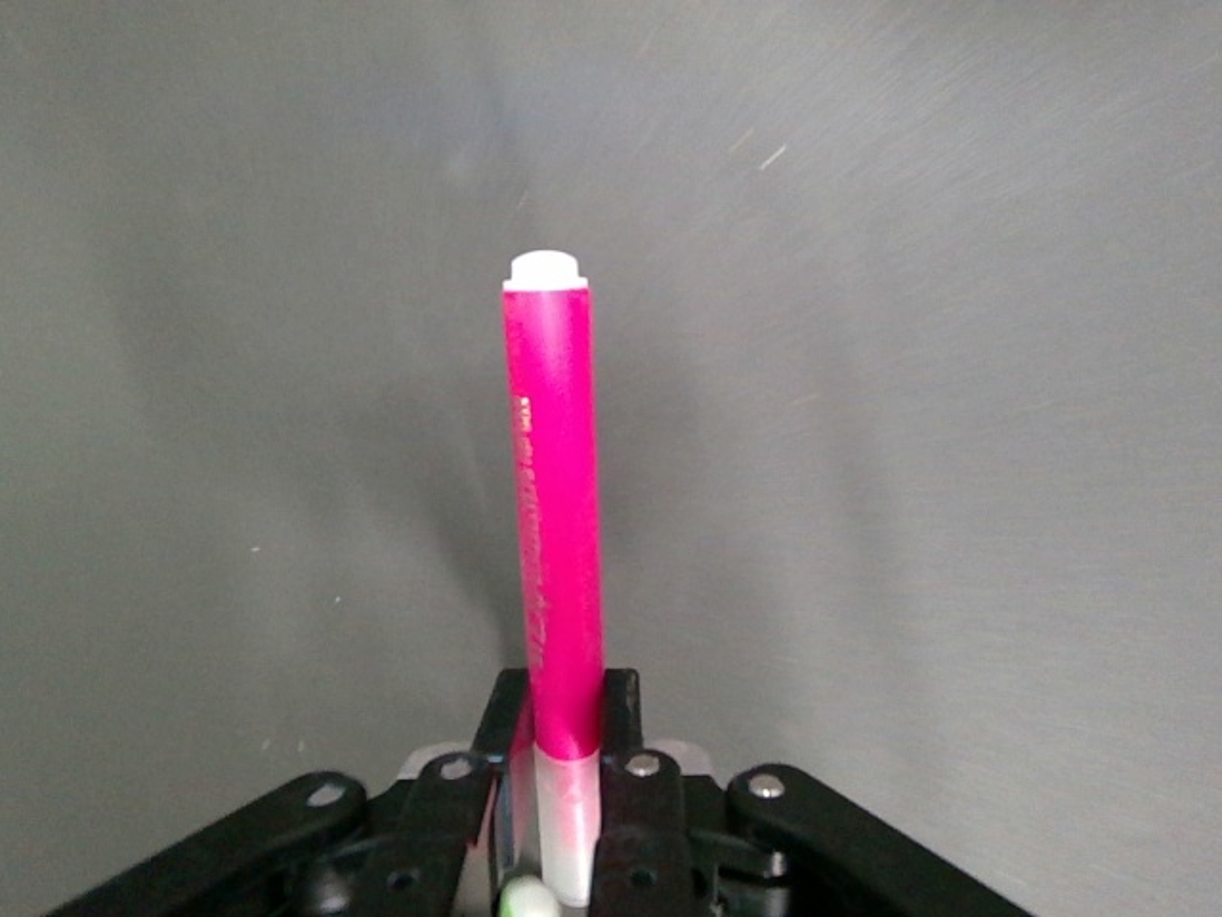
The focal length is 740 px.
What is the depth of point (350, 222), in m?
0.176
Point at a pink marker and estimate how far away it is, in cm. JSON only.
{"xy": [548, 323], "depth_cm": 12.4}
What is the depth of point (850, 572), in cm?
17.6
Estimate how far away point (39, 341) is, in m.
0.193
